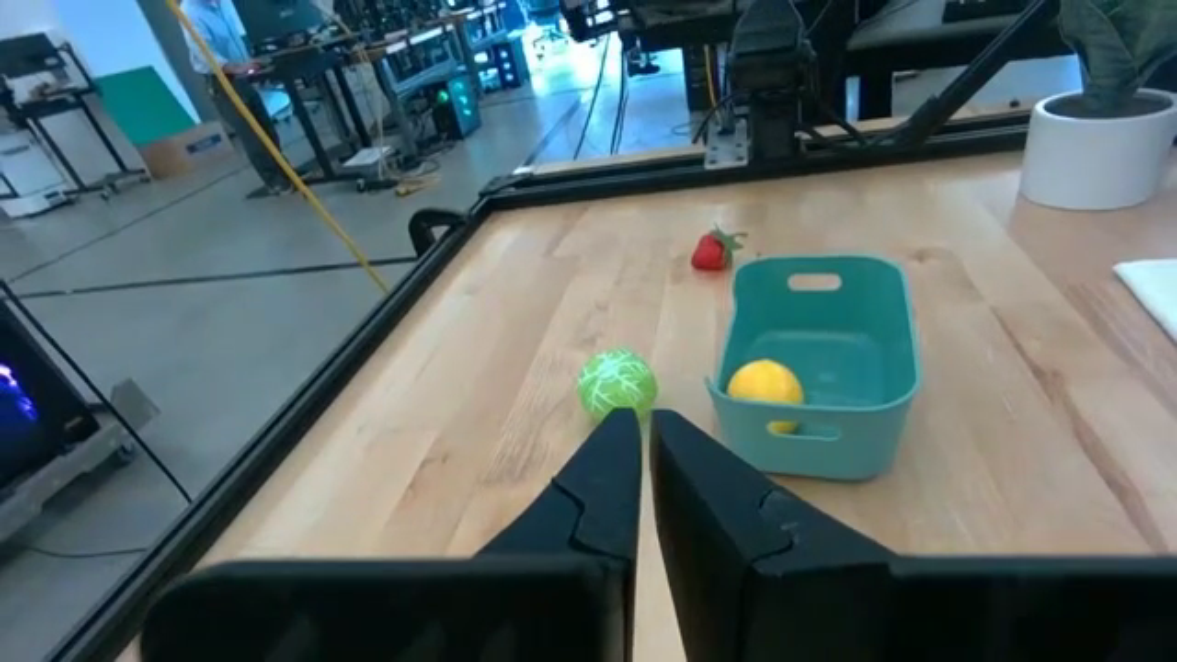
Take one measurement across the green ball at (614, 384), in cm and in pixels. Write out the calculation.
Actual size ≈ 4.9 cm
Endpoints: (578, 390), (654, 378)
Size in pixels = √((654 − 578)² + (390 − 378)²) = 77 px
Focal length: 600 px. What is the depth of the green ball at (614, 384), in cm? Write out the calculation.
Depth = focal length × actual size ÷ size in pixels = 600 × 4.9 ÷ 77 = 38.2 cm
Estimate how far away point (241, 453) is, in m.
0.413
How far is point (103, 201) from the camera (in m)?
5.425
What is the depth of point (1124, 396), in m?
0.325
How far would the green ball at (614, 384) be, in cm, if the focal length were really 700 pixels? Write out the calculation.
Depth = focal length × actual size ÷ size in pixels = 700 × 4.9 ÷ 77 = 44.5 cm
